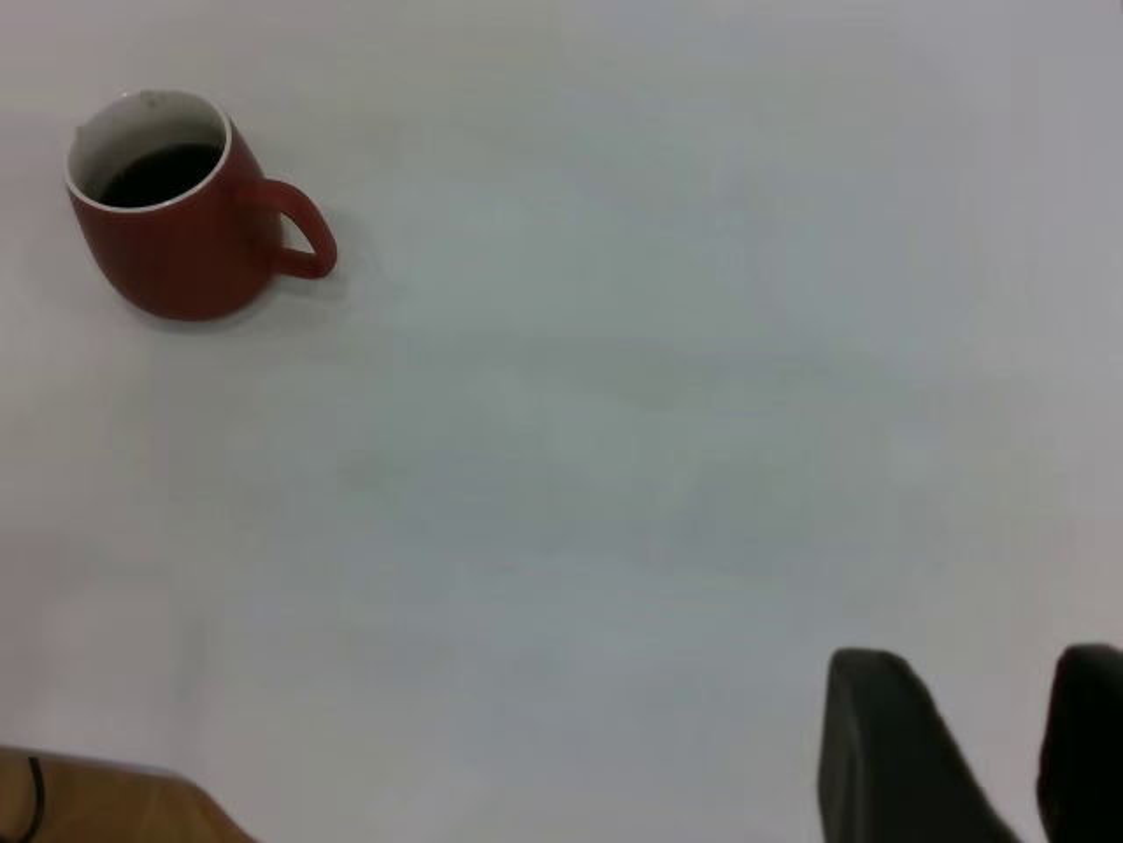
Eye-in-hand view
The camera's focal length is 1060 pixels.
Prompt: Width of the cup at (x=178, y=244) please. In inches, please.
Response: ~3.7 in

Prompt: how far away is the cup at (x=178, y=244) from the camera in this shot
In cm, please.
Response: ~52.0 cm

